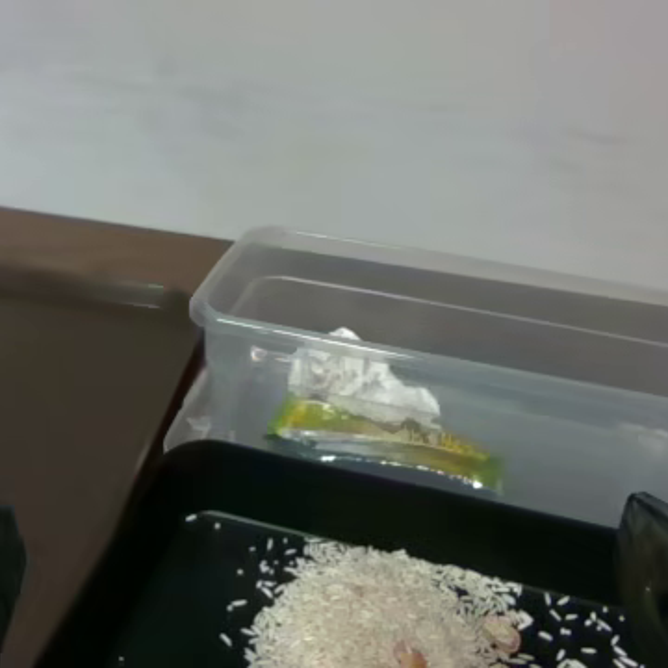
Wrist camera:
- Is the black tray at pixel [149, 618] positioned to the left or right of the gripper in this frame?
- For the black tray at pixel [149, 618], it's left.
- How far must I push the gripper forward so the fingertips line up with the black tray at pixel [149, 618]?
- Still 111 mm.
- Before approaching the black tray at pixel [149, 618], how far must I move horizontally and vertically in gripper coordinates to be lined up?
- It's 68 mm left and 149 mm down in the gripper's frame.
